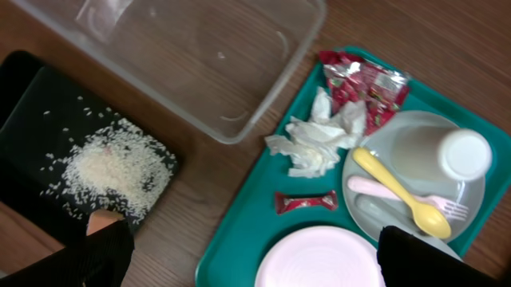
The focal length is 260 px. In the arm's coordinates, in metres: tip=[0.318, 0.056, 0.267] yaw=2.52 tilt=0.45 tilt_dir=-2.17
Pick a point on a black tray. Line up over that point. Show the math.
Black tray: pixel (40, 96)
Spot straight below the gripper: (256, 166)
Offset right in the picture ≈ -0.315 m
Offset up in the picture ≈ 0.098 m
Picture right, in the arm's axes = (cos(yaw), sin(yaw)) = (cos(2.52), sin(2.52)) = (-0.813, 0.582)
Picture up, in the arm's axes = (-sin(yaw), cos(yaw)) = (-0.582, -0.813)
Move = offset right * picture right + offset up * picture up = -0.315 * (-0.813, 0.582) + 0.098 * (-0.582, -0.813) = (0.199, -0.263) m
Target = tip + move = (0.318, 0.056) + (0.199, -0.263) = (0.517, -0.207) m
Length of the move = sqrt(0.199^2 + (-0.263)^2) = 0.330 m
Lined up to begin with (within 0.02 m)? 0.330 >= 0.02, so no
